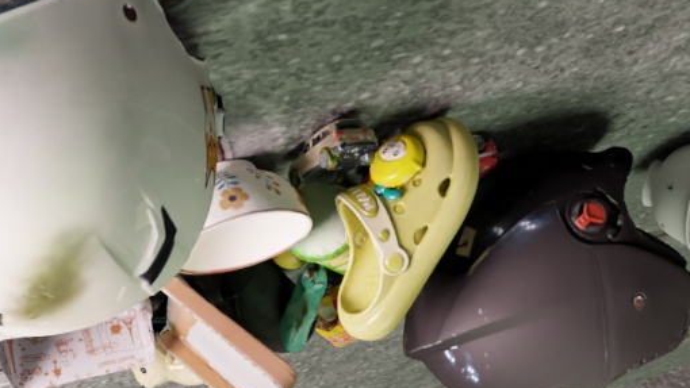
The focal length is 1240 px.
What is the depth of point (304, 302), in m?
1.104
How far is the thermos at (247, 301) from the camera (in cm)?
112.6
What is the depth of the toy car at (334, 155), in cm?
95.5
